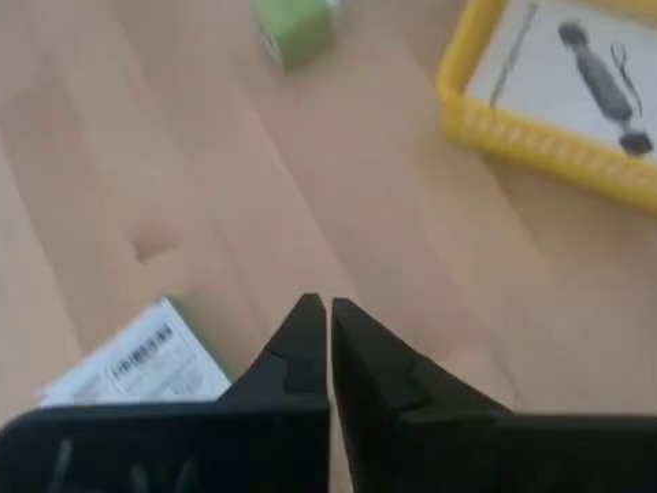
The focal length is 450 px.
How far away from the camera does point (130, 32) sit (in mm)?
259

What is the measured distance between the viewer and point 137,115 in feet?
0.819

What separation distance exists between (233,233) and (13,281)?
12.6cm

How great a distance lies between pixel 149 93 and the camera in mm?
252

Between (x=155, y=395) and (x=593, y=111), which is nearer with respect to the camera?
(x=155, y=395)

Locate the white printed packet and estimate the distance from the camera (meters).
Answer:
(134, 363), 0.210 meters

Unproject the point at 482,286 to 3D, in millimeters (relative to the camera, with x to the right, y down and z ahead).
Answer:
(77, 20, 233)

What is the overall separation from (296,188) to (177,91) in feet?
0.302

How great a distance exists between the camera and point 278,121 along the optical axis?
0.249 meters

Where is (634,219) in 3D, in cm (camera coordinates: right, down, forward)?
(15.4, -1.4, 23.9)

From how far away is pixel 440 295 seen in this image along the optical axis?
0.232m

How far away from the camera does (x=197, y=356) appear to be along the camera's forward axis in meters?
0.210

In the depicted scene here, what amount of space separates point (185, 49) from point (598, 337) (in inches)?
10.65

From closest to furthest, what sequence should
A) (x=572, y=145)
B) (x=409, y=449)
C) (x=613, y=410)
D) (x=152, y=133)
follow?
(x=409, y=449) < (x=572, y=145) < (x=613, y=410) < (x=152, y=133)

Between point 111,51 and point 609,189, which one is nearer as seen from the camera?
point 609,189

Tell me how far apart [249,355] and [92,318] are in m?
0.088

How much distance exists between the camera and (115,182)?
24.2cm

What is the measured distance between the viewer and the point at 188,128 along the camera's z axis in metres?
0.248
